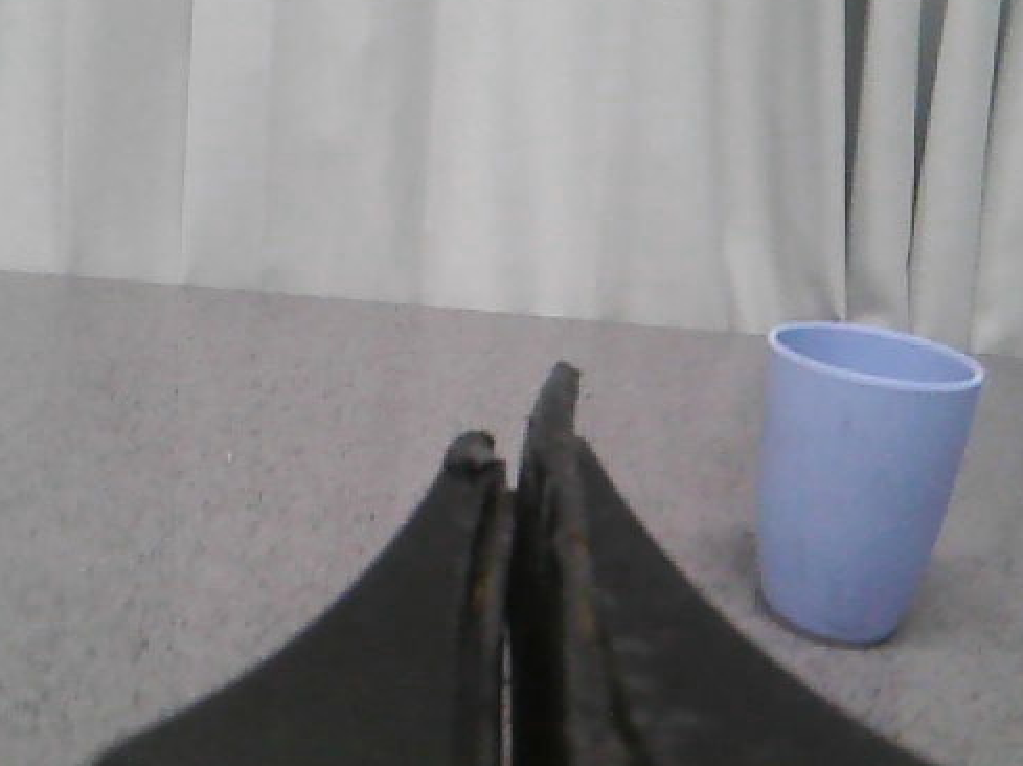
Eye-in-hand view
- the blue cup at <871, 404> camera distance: 35.9 centimeters
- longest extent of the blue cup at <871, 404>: 12.4 centimeters
